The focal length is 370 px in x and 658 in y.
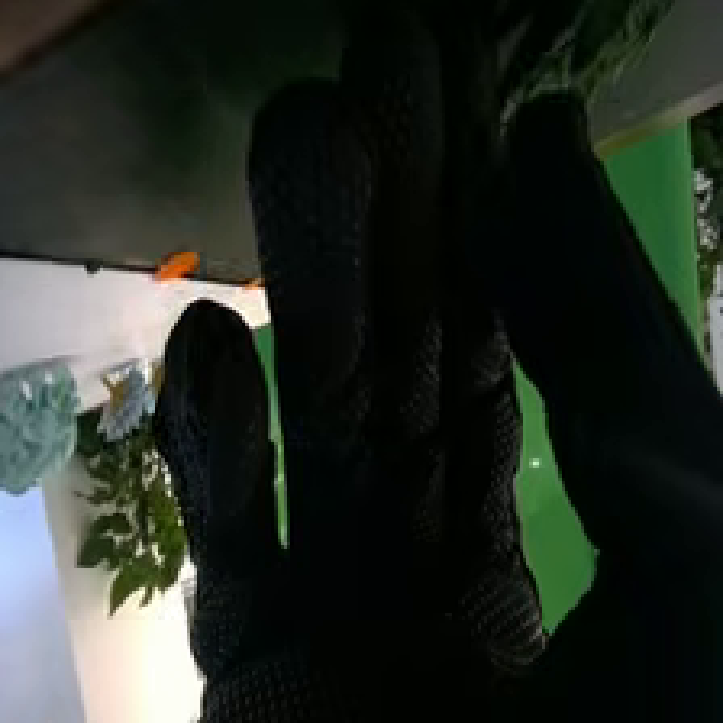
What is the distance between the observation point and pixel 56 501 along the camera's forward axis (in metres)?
2.441

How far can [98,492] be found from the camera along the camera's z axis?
2.748 metres

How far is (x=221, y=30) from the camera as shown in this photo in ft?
0.210

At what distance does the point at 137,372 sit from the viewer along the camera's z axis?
287 millimetres

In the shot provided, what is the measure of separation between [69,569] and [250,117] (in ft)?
10.685

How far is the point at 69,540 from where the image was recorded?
2.513 meters

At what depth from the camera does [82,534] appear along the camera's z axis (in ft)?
8.568

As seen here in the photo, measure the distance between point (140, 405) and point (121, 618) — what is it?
3.325 metres

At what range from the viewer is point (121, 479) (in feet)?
9.475

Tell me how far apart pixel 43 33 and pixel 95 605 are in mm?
3419

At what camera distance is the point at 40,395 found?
186 mm

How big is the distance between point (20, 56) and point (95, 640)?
3.430 m

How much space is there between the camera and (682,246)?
1199 mm

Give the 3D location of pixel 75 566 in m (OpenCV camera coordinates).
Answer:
(-2.038, 0.824, 2.545)

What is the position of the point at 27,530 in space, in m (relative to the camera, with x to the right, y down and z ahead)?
(-2.207, 0.633, 2.365)

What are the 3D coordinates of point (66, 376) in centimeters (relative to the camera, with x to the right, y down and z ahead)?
(-16.5, 0.5, 19.9)
